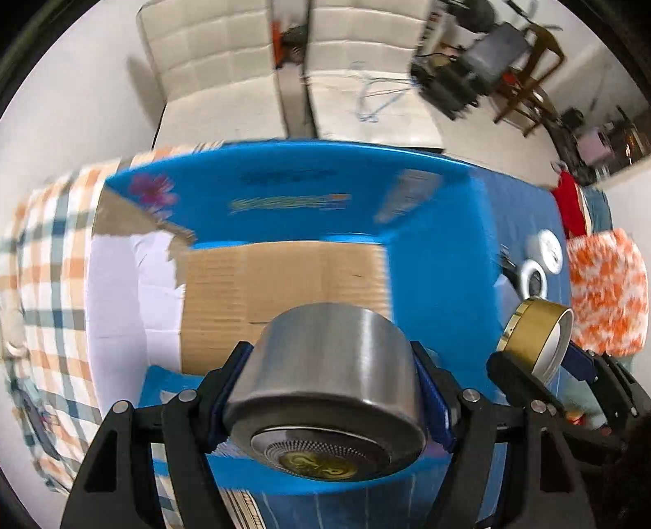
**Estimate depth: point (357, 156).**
Approximately 18.7 centimetres

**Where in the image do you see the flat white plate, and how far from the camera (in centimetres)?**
Not in view

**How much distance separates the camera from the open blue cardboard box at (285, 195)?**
Approximately 21.7 centimetres

